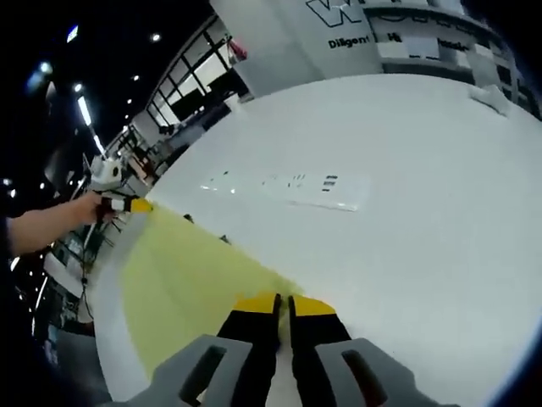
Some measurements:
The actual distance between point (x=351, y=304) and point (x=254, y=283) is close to 8 centimetres.
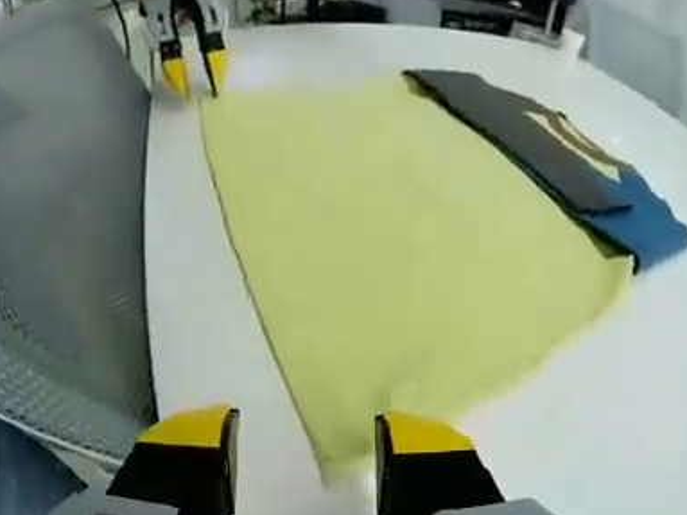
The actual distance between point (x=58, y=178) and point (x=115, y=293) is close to 7 centimetres.
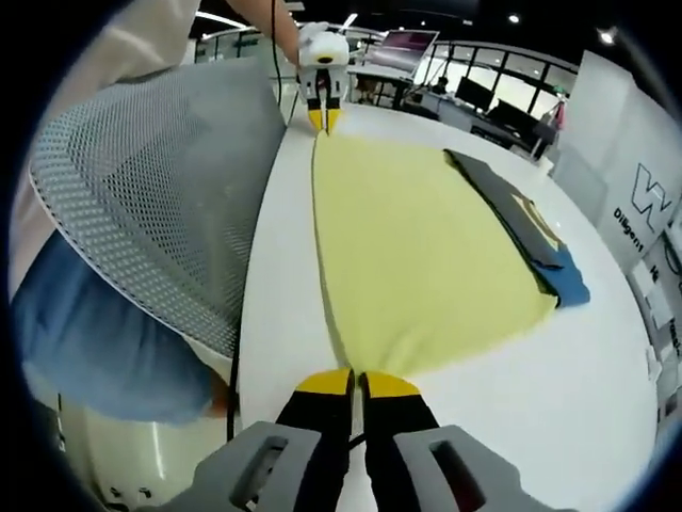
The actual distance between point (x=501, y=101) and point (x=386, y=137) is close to 398 centimetres.
